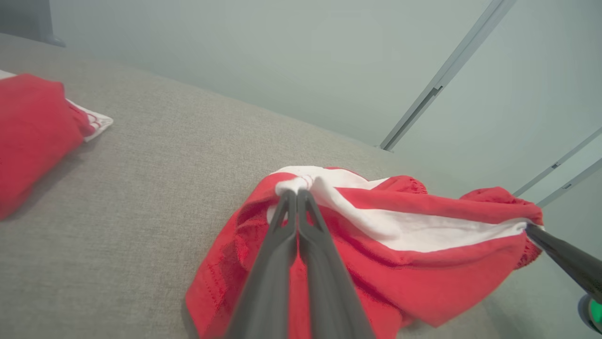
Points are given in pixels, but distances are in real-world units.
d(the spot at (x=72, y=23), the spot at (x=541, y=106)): 57.0in
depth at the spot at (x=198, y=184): 7.6in
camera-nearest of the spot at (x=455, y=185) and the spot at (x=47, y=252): the spot at (x=47, y=252)
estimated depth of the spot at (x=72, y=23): 18.2in
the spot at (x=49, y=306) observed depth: 4.1in
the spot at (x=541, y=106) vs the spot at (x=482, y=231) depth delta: 24.9in
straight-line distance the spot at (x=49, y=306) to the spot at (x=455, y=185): 25.7in
